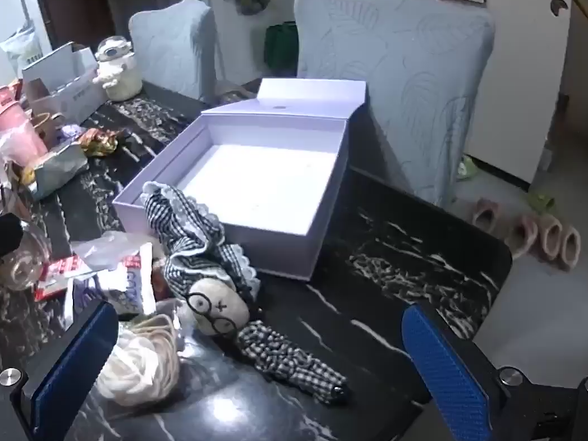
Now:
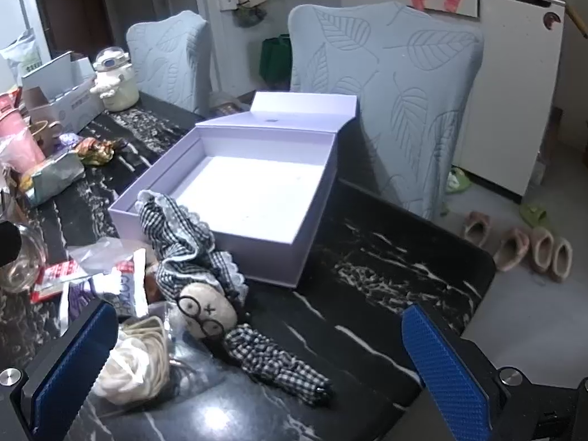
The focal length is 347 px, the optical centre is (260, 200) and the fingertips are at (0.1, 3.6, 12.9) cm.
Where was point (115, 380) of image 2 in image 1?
[122, 381]
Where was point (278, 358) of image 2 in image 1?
[293, 356]
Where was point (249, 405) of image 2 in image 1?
[263, 405]
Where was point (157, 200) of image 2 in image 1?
[163, 192]
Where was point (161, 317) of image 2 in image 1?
[170, 315]
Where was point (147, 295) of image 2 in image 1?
[155, 292]
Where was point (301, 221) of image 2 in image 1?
[314, 211]
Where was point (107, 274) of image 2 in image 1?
[113, 270]
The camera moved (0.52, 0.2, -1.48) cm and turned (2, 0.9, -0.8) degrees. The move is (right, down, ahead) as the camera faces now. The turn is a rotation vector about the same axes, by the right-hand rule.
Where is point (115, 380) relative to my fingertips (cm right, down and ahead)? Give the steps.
Match in image 1: (122, 381)
Lens distortion: too large to triangulate
Depth ≈ 23.6 cm
Right of the camera ≈ -11.8 cm
Down from the camera ≈ 14.7 cm
Offset = (right, down, depth) - fingertips = (-11.8, 14.7, 23.6) - (0.1, 3.6, 12.9) = (-11.9, 11.1, 10.7) cm
Is that point where the fingertips would close? no
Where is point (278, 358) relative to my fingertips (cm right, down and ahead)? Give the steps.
Match in image 1: (293, 356)
Lens distortion: large, but it mostly cancels out here
Without the rotation = (293, 356) rotated by (-2, -0.9, 0.8) degrees = (286, 371)
Parallax in y = 371 - 358 = 13 px
Pixels from centre = 371 - 200 = 171 px
Depth = (focal length × move down - pixels from centre × move ahead) / parallax = (347 × 0.2 - 171 × (-1.48)) / 13 = (69.4 - (-253.08)) / 13 = 322.48 / 13 = 24.8 cm
Right of the camera ≈ 1.4 cm
Down from the camera ≈ 12.2 cm
Offset = (right, down, depth) - fingertips = (1.4, 12.2, 24.8) - (0.1, 3.6, 12.9) = (1.3, 8.6, 11.9) cm
Is that point where the fingertips would close? no
